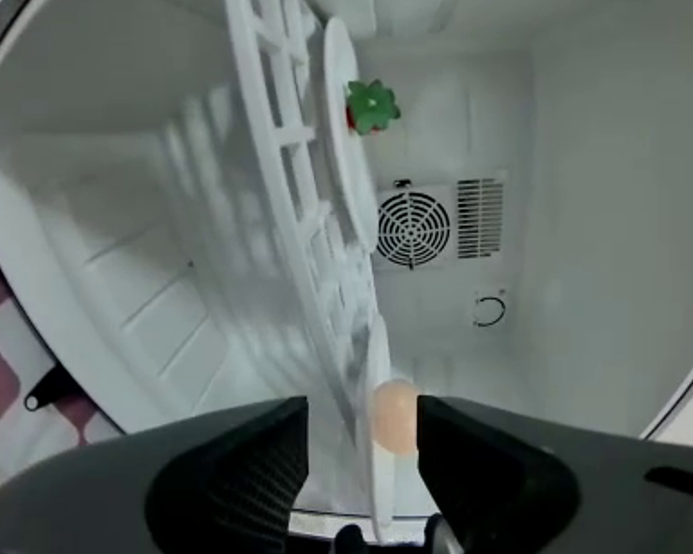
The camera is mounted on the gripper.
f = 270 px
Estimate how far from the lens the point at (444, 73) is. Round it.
8 in.

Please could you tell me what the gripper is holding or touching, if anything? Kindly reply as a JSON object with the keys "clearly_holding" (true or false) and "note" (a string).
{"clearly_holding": false, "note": "The fingers are open, with a peach-coloured rounded object on a white plate seen between them; it is not clear whether they touch it."}

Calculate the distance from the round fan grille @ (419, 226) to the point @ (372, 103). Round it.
5 in.

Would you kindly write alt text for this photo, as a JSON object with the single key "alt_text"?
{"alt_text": "Sideways view from a gripper camera into a white compartment with a slatted rack, two white plates, a green and red object, a peach-coloured rounded object and vents on the back wall."}

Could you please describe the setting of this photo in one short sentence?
It is the inside of a white, fridge-like compartment with a slatted rack.

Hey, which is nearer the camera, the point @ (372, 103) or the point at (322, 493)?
The point @ (372, 103).

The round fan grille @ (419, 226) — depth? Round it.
10 in.

